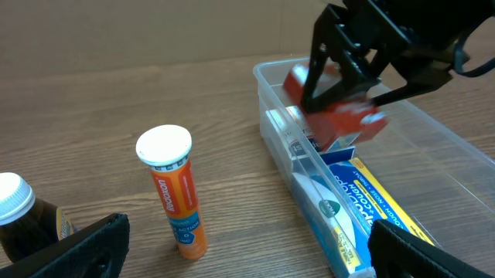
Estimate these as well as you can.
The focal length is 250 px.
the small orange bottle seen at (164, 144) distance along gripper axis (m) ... 0.067
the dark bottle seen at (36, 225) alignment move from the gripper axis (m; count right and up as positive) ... -0.145, -0.055
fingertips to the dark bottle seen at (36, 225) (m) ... 0.165
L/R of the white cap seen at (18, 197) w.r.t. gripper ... left
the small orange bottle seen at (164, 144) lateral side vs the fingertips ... left
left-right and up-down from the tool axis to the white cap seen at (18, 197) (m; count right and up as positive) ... -0.148, -0.032
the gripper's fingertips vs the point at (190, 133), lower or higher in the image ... lower
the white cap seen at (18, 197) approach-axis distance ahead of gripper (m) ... 0.057
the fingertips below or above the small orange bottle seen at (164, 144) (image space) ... below
